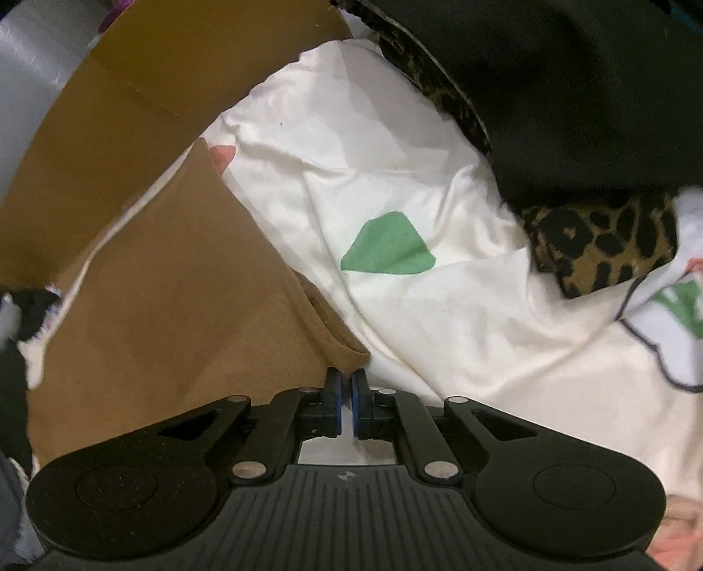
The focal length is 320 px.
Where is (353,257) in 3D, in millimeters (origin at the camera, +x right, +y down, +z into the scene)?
(3, -23, 183)

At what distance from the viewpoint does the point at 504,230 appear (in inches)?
6.04

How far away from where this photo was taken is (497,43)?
10.2cm

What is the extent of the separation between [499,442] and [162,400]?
0.772 feet

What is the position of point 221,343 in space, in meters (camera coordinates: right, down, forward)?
(-0.083, 0.030, 0.203)

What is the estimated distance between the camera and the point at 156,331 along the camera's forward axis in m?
0.24

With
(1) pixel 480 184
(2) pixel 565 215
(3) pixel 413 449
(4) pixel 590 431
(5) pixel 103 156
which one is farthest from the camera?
(5) pixel 103 156

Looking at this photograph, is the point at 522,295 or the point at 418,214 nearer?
the point at 522,295

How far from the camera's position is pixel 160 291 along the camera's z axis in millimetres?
251

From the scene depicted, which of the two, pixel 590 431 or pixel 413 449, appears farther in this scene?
pixel 590 431

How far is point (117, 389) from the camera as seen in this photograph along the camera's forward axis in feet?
0.81

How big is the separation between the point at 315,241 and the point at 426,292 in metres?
0.08

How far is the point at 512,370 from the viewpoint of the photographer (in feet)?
0.44

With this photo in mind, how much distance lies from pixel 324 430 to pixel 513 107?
15.9 cm

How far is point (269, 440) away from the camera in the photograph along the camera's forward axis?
0.07 meters

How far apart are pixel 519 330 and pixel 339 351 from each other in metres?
0.09

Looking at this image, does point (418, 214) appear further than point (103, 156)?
No

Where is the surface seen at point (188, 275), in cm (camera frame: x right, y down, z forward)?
(-12.7, -1.8, 23.9)

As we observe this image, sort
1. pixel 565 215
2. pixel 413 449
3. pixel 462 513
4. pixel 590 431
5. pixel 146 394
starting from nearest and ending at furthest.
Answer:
pixel 462 513 → pixel 413 449 → pixel 590 431 → pixel 565 215 → pixel 146 394

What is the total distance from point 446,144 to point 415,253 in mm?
79

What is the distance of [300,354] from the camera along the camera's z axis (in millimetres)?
166

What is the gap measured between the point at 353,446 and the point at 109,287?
0.32 m

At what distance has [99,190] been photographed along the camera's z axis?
1.286 ft
